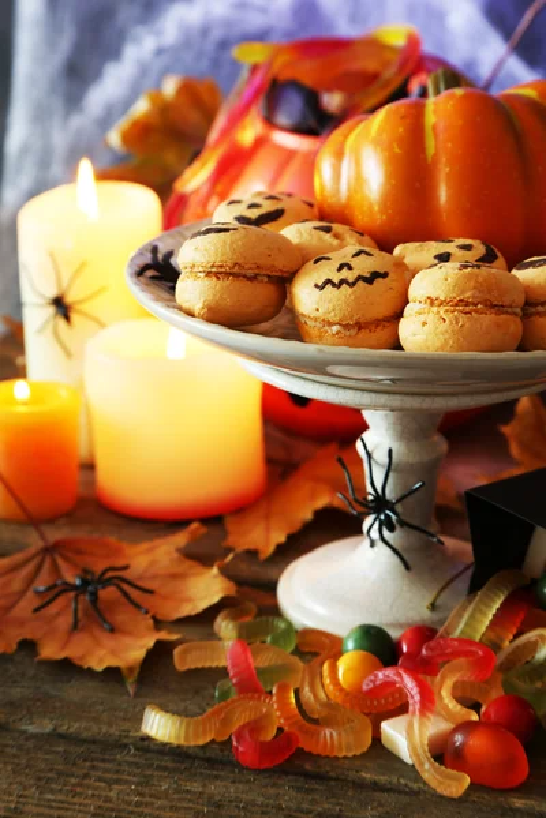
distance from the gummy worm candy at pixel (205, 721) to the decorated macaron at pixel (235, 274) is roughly 15.5 centimeters
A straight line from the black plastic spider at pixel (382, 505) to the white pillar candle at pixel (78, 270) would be 20.6 centimeters long.
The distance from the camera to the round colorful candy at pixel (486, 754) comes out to 55.8 centimeters.
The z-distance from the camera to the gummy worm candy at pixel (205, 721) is 58.0 centimeters.
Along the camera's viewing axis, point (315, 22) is 101.7 centimeters out.
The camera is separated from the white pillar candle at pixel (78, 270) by 76.7 centimeters.
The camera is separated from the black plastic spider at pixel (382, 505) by 64.5 centimeters.
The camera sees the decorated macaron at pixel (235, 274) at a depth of 56.4 centimeters.
